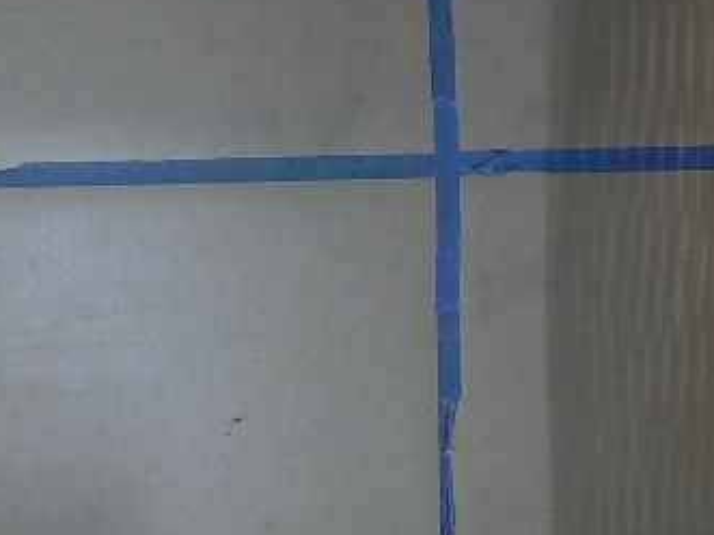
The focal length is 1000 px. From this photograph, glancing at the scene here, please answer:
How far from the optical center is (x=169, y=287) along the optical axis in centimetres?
42.8

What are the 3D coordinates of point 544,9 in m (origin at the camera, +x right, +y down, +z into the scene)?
(0.073, -0.101, 0.389)

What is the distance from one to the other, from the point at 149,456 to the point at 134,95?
15.5 centimetres

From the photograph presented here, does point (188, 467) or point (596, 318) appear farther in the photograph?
point (188, 467)

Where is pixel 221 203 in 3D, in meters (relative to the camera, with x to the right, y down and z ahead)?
(-0.055, -0.026, 0.418)

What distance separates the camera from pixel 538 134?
40.0 cm

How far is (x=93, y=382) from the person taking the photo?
44.0cm

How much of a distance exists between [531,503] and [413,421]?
6.5 centimetres

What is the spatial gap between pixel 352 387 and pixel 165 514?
10.4 cm

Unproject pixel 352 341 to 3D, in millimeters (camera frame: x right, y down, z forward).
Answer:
(-2, 32, 427)

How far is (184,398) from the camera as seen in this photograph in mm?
439

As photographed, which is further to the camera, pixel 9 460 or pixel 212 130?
pixel 9 460

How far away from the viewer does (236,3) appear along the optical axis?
399 millimetres

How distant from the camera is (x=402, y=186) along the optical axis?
0.410m

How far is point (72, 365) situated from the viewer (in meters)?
0.439

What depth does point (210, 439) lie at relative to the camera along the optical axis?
44.2 centimetres

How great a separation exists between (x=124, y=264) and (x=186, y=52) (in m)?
0.091

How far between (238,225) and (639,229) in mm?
166

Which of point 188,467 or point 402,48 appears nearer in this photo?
point 402,48

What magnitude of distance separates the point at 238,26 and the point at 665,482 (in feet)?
0.865

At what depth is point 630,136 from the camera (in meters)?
0.397
